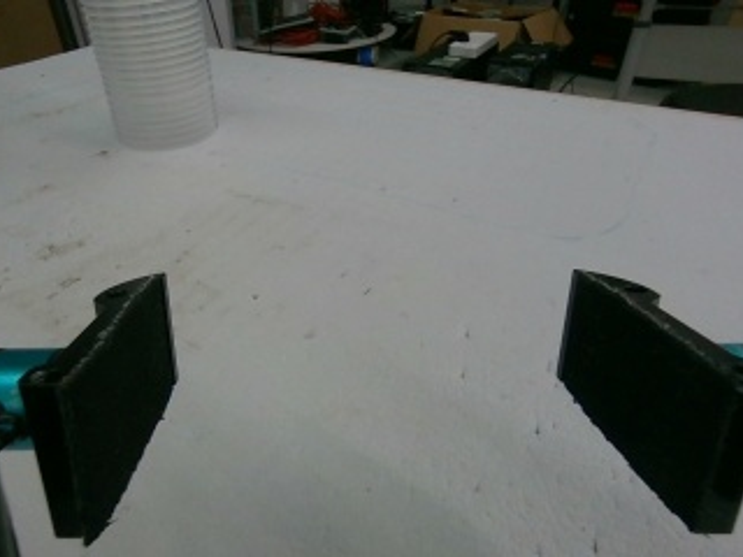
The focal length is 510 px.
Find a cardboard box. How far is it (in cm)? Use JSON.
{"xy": [532, 24], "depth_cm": 202.7}
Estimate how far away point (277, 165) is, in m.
0.301
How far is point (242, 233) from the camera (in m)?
0.243
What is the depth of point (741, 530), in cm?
12.3
